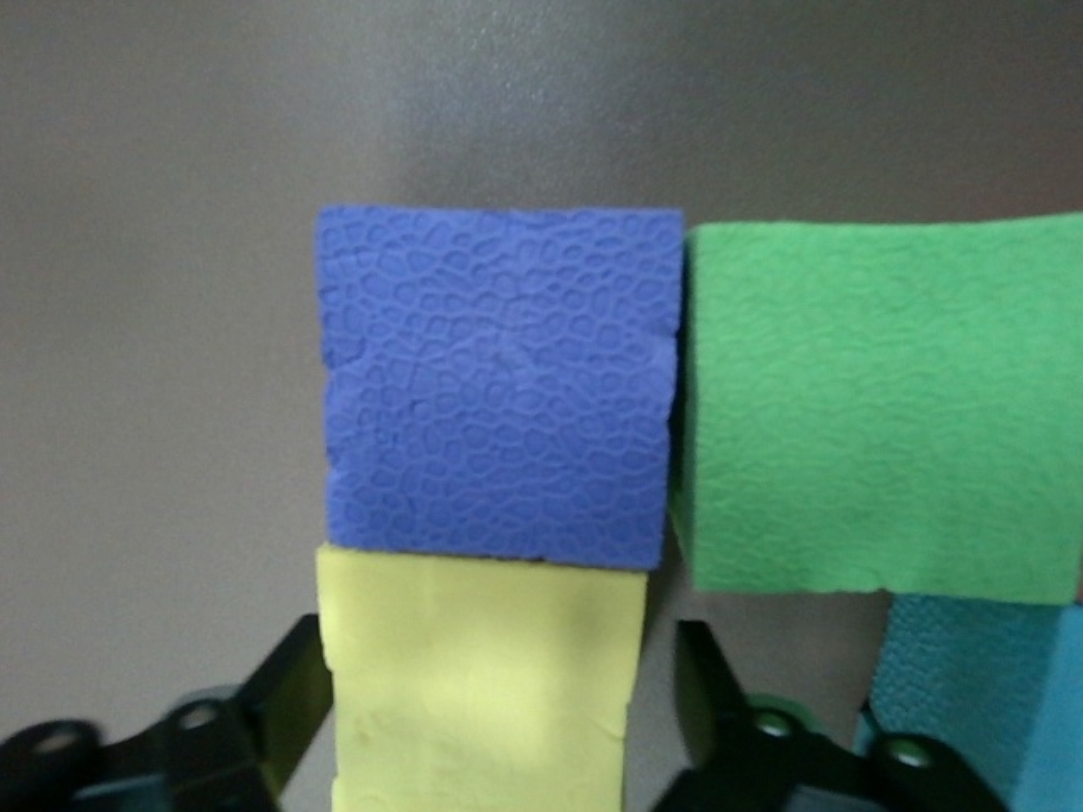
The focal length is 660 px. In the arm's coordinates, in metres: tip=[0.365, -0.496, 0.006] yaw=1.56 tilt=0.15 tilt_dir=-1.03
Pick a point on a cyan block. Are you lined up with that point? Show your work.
Cyan block: at (982, 694)
Where the gripper would land: (505, 661)
Error right in the picture ≈ 0.096 m
Error up in the picture ≈ 0.015 m (measured in the arm's xy plane; from this camera angle, the point appears below the landing spot)
Picture right, in the arm's axes = (cos(yaw), sin(yaw)) = (cos(1.56), sin(1.56)) = (0.011, 1.000)
Picture up, in the arm's axes = (-sin(yaw), cos(yaw)) = (-1.000, 0.011)
Move = error right × picture right + error up × picture up = 0.096 × (0.011, 1.000) + 0.015 × (-1.000, 0.011) = (-0.014, 0.096) m
Target = tip + move = (0.365, -0.496) + (-0.014, 0.096) = (0.351, -0.400) m
Distance to move = √((-0.014)² + 0.096²) = 0.097 m
Lined up (within 0.02 m)? 0.097 ≥ 0.02, so no
